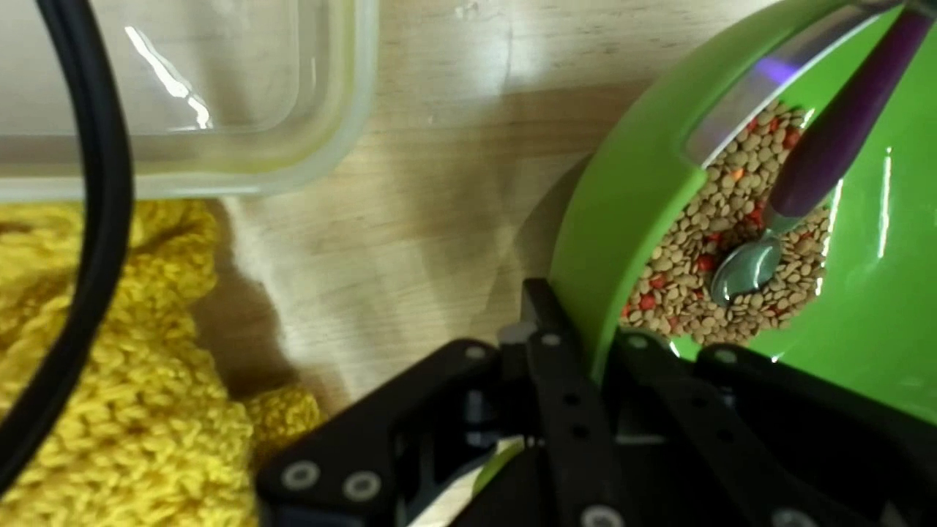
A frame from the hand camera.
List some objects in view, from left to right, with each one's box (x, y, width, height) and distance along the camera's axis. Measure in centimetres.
1. clear plastic container: [0, 0, 378, 201]; 18.7 cm
2. yellow knitted cloth: [0, 201, 320, 326]; 14.2 cm

